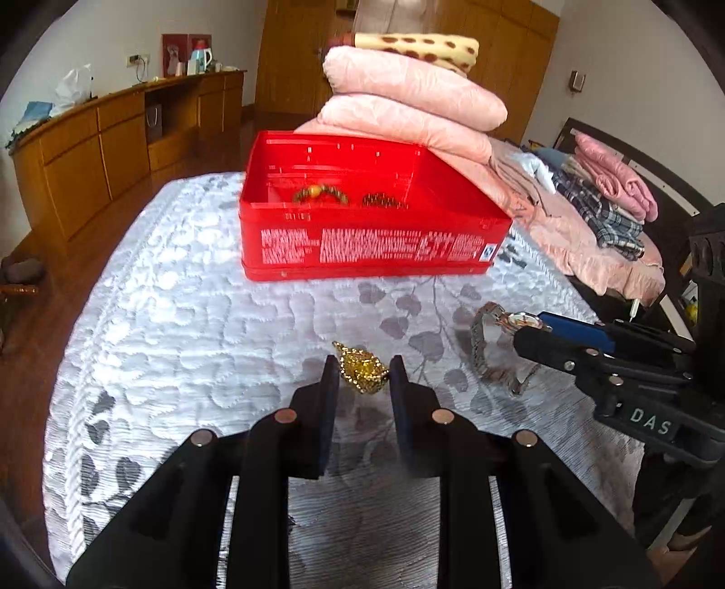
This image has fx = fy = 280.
- Checking: how far is the watch at pixel (492,345) from my camera right now, in centimetres? Return JSON.
- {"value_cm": 21.2}
- How much more remote from the camera is the red box at pixel (372,245) than point (349,502), in centimetres? Return JSON.
- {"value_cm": 9.8}
- Please tell me the depth of point (124,291) as seen from the camera. Use centimetres. Return JSON.
- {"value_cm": 17.2}
- Where along the depth axis is point (516,97), counting from the camera, in centimetres? Return JSON.
- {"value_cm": 235.0}
- Can you estimate how far the watch at pixel (492,345) is from the red box at pixel (372,245), in centimetres? Return JSON.
- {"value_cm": 12.7}
- What depth would a depth sensor at the camera report for point (323,294), in centimetres? Return JSON.
- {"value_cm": 21.8}
- camera to point (281,274) distance pls
Use centimetres. Return JSON.
- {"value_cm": 21.1}
